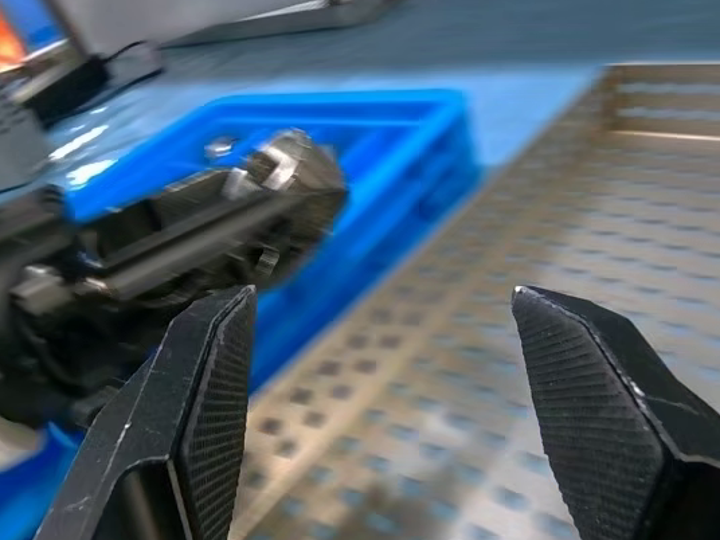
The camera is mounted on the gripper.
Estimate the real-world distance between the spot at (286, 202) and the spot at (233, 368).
0.086 metres.
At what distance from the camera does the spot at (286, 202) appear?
0.159 metres.
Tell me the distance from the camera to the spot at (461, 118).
0.275 metres.
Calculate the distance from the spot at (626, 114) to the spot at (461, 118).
0.103 metres.
